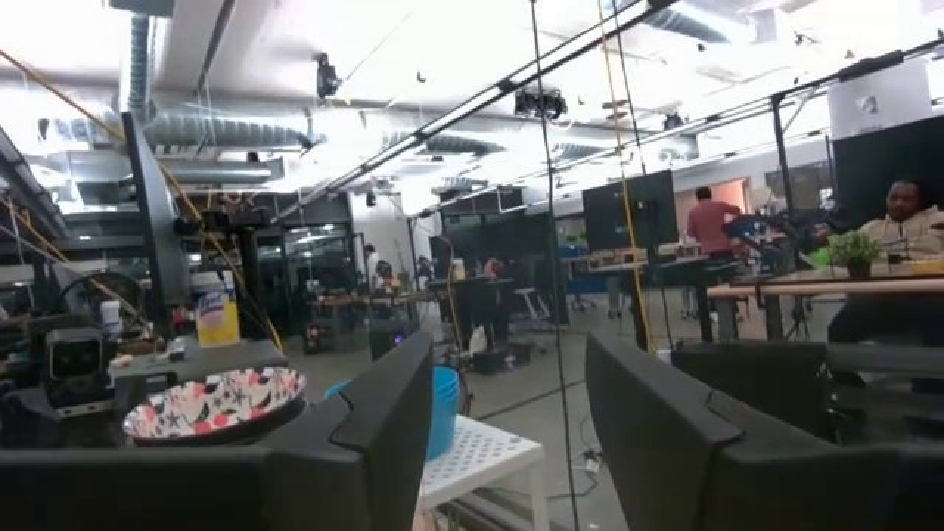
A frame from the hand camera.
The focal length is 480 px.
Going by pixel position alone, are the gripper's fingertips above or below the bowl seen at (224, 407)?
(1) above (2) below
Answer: (1)
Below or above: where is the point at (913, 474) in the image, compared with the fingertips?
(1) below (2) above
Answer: (1)
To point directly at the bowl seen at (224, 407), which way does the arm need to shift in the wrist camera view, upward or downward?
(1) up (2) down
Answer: (2)
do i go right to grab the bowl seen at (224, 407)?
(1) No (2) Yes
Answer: (1)
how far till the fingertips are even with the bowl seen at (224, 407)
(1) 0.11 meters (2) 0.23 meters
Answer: (2)
